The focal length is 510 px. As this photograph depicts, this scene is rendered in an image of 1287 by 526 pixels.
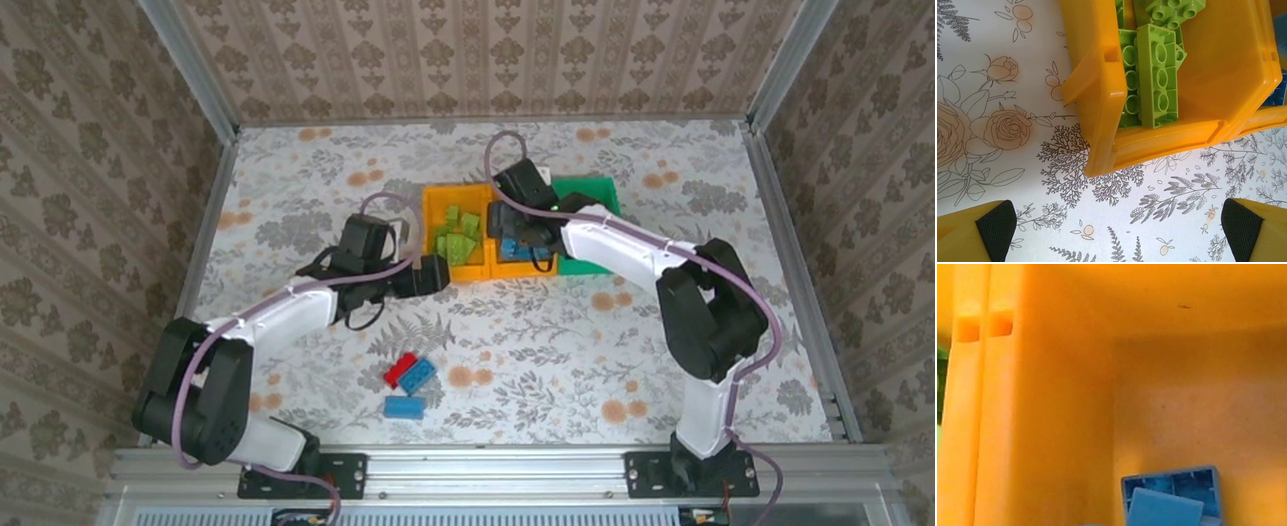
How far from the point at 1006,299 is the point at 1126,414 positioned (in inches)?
3.03

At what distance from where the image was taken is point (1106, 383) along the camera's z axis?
0.634 ft

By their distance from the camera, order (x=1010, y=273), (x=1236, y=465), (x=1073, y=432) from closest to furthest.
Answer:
(x=1010, y=273)
(x=1073, y=432)
(x=1236, y=465)

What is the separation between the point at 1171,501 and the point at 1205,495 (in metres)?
0.035

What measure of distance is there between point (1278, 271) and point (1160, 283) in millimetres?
37

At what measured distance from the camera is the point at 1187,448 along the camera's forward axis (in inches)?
7.46

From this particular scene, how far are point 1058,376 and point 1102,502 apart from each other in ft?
0.172

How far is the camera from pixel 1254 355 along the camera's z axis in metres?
0.190

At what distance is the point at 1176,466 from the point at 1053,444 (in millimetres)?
59

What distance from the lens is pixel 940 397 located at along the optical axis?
20.8 centimetres

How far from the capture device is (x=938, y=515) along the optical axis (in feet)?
0.422

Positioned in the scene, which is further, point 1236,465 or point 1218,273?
point 1236,465

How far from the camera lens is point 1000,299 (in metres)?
0.138

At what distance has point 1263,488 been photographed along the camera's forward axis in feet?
0.584

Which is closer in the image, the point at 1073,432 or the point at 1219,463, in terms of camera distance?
the point at 1073,432

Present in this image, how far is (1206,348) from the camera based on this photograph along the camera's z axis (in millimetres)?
196

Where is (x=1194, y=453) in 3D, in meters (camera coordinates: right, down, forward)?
(0.031, 0.022, 0.188)

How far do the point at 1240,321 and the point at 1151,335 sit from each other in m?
0.035

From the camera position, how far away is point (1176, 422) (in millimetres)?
193

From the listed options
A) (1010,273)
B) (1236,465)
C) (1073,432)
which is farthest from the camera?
(1236,465)

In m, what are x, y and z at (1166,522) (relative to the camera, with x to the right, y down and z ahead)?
(0.014, 0.034, 0.133)

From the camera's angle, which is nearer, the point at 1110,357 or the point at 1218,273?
the point at 1218,273

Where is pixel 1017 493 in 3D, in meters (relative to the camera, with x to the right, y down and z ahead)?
(-0.022, 0.024, 0.128)
